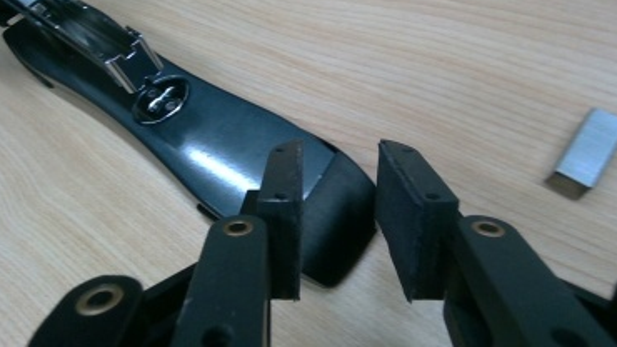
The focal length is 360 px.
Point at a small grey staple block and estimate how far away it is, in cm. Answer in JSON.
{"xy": [596, 142], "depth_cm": 13.1}
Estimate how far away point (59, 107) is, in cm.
19.5
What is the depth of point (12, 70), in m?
0.219
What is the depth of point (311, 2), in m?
0.212
